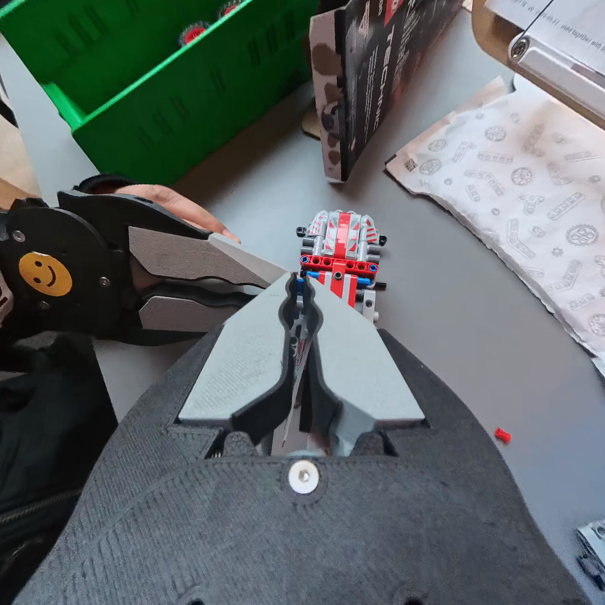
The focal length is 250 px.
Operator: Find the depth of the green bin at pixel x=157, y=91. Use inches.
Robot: It's 8.8 in away.
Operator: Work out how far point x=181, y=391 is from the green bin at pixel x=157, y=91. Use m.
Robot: About 0.276 m.
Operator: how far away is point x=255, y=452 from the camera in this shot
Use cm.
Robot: 6.0 cm, roughly.
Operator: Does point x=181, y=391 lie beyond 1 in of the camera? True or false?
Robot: true
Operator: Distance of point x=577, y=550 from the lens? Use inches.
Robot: 7.1 in, roughly.
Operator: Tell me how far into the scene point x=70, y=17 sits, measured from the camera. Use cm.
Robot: 28.6 cm or so.
